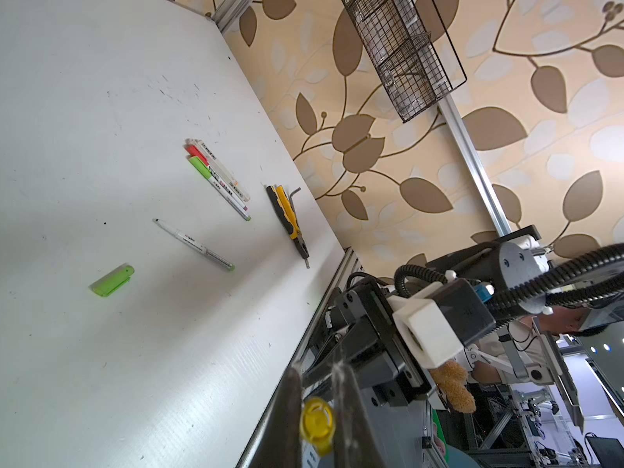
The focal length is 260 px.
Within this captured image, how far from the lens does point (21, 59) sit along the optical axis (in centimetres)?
31.0

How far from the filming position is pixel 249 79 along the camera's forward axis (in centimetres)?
80.1

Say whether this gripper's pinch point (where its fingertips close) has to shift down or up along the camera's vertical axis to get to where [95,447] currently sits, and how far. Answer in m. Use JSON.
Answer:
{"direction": "down", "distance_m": 0.127}

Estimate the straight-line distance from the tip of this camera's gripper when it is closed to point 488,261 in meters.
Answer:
0.193

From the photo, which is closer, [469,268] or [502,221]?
[469,268]

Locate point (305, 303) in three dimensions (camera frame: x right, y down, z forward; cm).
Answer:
(-1.2, 13.8, 55.5)

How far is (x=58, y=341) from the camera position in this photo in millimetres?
245

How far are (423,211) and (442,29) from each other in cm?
40.8

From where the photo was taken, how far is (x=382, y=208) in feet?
2.581

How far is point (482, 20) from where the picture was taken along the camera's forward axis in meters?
0.558

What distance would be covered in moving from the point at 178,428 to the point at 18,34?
46.8cm

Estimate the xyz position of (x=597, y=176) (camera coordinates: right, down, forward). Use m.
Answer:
(0.653, -0.124, 0.577)

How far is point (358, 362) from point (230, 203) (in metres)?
0.365

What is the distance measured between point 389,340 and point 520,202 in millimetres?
659

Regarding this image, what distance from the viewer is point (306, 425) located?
0.082 metres

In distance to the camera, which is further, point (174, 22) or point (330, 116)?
point (330, 116)

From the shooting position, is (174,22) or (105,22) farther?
(174,22)

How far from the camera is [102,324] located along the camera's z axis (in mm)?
274

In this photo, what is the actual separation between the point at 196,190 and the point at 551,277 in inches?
17.86

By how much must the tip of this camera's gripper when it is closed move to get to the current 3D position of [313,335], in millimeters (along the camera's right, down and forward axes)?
(3, 141, 432)

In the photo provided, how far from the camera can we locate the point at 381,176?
756 millimetres

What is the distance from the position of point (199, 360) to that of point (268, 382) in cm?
12.1

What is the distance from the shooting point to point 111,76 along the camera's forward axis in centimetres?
39.5

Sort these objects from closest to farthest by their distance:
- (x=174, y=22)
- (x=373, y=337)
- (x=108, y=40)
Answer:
(x=373, y=337), (x=108, y=40), (x=174, y=22)

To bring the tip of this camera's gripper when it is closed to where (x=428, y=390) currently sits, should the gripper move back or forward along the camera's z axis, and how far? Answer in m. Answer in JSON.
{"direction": "forward", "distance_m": 0.114}

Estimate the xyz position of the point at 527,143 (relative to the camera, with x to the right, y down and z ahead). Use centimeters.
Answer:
(51.1, -20.1, 60.3)

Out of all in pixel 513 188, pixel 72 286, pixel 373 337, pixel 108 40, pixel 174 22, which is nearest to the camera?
pixel 373 337
